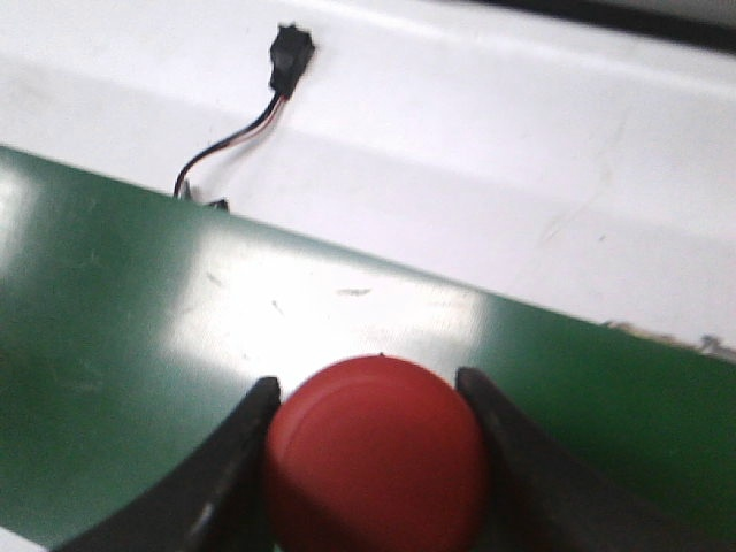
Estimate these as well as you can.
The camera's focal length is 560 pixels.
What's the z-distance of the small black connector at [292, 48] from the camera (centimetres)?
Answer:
33.3cm
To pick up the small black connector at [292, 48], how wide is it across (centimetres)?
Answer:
2.1cm
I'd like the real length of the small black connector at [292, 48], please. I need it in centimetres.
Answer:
3.8cm
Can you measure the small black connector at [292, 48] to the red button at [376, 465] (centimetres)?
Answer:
29.7cm
